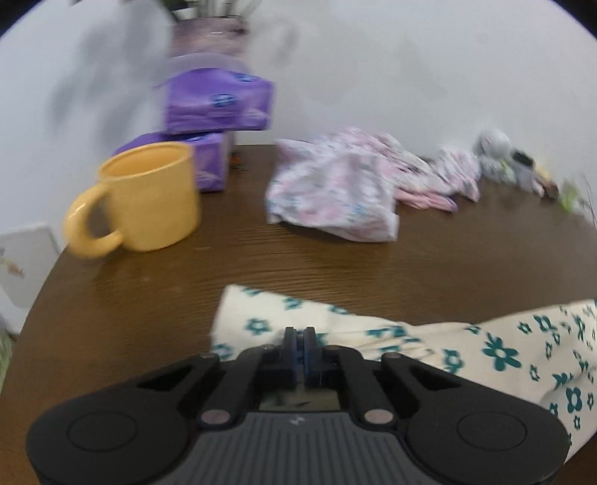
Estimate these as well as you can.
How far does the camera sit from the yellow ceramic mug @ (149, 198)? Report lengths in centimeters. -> 20.4 centimeters
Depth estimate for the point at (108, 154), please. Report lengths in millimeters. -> 453 millimeters
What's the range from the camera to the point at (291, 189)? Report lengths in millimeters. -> 267 millimeters
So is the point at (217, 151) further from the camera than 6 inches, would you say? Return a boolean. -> True
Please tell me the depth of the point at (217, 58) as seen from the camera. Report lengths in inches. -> 9.9 inches
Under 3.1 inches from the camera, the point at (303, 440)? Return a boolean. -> True
